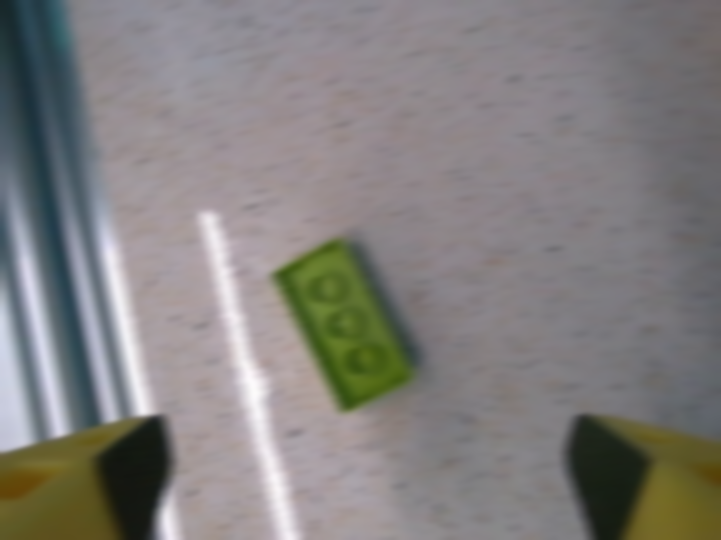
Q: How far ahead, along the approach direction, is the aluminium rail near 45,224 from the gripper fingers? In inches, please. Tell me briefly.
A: The aluminium rail near 45,224: 5.3 inches.
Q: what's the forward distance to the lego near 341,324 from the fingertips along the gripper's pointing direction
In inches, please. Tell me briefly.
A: 3.2 inches.
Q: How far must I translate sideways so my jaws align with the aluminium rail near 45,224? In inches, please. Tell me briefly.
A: Estimate: 6.2 inches to the left.
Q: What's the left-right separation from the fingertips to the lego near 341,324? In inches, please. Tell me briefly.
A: Close to 0.4 inches to the left.
